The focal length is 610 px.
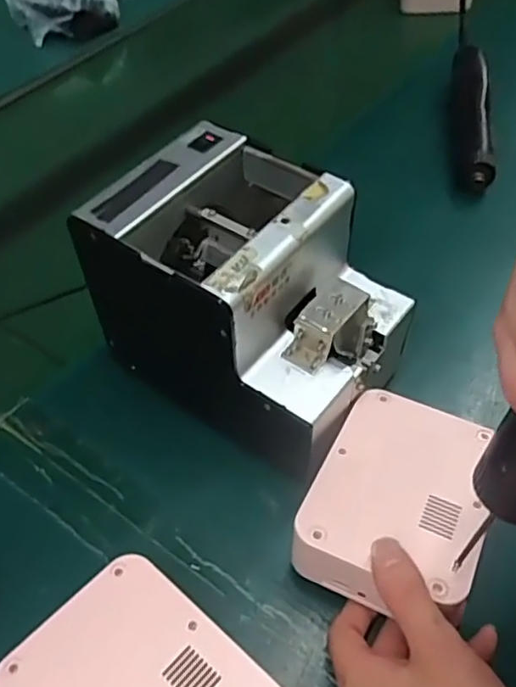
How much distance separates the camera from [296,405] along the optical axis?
14.04 inches

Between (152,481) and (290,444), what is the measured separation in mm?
98

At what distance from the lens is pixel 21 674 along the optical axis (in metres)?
0.292

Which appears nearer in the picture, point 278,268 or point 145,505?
point 278,268

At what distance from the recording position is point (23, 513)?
1.320 ft

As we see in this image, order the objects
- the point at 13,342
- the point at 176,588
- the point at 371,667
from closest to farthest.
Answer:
the point at 371,667
the point at 176,588
the point at 13,342

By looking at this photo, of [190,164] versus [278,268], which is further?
[190,164]

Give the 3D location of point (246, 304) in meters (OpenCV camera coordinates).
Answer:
(-0.006, -0.019, 0.330)

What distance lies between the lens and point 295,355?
1.248 feet

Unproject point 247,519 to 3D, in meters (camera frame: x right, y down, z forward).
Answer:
(-0.007, 0.117, 0.393)

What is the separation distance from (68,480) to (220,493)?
106 mm

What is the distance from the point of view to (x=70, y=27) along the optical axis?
877 mm

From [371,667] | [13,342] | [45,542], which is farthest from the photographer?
[13,342]

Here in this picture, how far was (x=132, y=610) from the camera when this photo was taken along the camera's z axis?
311 millimetres

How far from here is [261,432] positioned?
42.3 cm

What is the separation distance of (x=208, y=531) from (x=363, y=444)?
4.56 inches

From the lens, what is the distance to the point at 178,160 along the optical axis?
1.291ft

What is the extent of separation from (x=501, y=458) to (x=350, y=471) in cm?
14.6

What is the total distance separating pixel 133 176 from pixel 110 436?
0.590 feet

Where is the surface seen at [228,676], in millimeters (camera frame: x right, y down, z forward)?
(-14, 163, 285)

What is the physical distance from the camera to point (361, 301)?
37.9 cm

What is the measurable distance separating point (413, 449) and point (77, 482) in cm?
22.6

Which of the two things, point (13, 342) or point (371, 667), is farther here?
point (13, 342)
